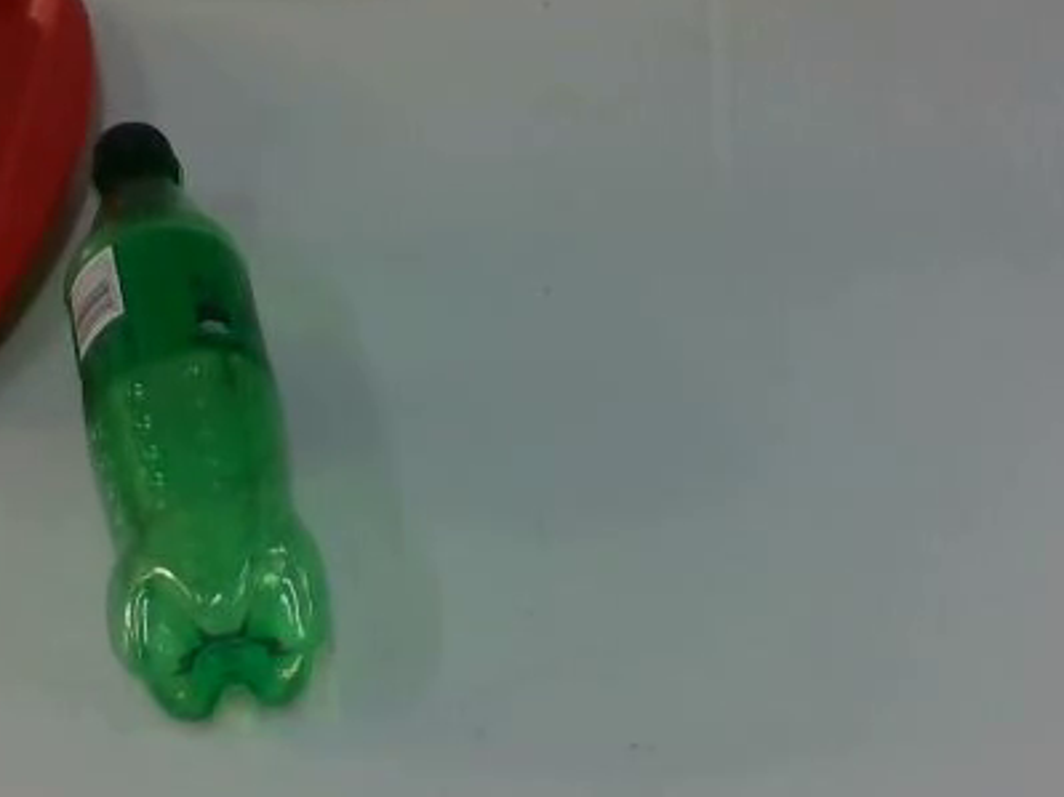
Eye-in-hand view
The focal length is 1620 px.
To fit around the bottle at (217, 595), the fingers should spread 6.0 cm.
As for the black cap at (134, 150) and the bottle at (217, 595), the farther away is the black cap.
